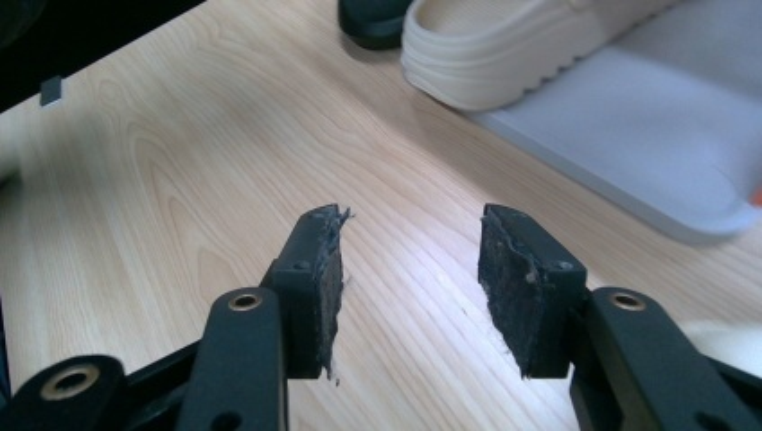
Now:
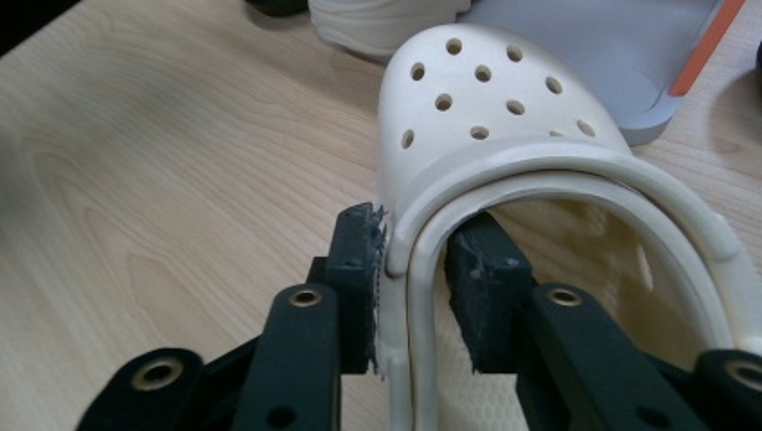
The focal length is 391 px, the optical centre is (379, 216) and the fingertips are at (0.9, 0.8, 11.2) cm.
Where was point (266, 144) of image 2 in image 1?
[339, 171]
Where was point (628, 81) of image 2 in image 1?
[704, 180]
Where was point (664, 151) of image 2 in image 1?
[732, 259]
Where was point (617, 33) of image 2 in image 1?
[702, 127]
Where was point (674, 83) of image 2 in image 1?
[754, 192]
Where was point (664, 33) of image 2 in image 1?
[757, 137]
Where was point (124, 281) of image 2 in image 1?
[193, 271]
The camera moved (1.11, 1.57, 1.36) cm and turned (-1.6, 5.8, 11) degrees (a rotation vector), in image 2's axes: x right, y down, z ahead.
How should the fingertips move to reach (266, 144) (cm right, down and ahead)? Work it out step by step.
Match in image 1: (339, 171)
Lens distortion: small
With the camera's turn undone = (339, 171) rotated by (1.6, -5.8, -11) degrees = (289, 172)
Disparity in y = 172 - 144 = 28 px
Pixels from centre = 172 - 216 = -44 px
Depth = (focal length * move down - pixels from centre * move ahead) / disparity = (391 * 1.57 - (-44) * 1.36) / 28 = (613.87 - (-59.84)) / 28 = 673.71 / 28 = 24.1 cm
Right of the camera = (x - centre x) * depth / focal length = (266 - 379) * 24.1 / 391 = -7.0 cm
Down from the camera = (y - centre y) * depth / focal length = (144 - 216) * 24.1 / 391 = -4.4 cm
Offset = (right, down, depth) - fingertips = (-7.0, -4.4, 24.1) - (0.9, 0.8, 11.2) = (-7.9, -5.2, 12.9) cm
Between the fingers? no
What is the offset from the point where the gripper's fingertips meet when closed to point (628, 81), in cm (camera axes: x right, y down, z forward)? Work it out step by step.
Match in image 1: (704, 180)
Lens distortion: small
With the camera's turn undone = (704, 180) rotated by (1.6, -5.8, -11) degrees = (631, 118)
Disparity in y = 118 - 81 = 37 px
Pixels from centre = 118 - 216 = -98 px
Depth = (focal length * move down - pixels from centre * move ahead) / disparity = (391 * 1.57 - (-98) * 1.36) / 37 = (613.87 - (-133.28)) / 37 = 747.15 / 37 = 20.2 cm
Right of the camera ≈ 13.0 cm
Down from the camera ≈ -7.1 cm
Offset = (right, down, depth) - fingertips = (13.0, -7.1, 20.2) - (0.9, 0.8, 11.2) = (12.1, -7.9, 9.0) cm
Between the fingers? no
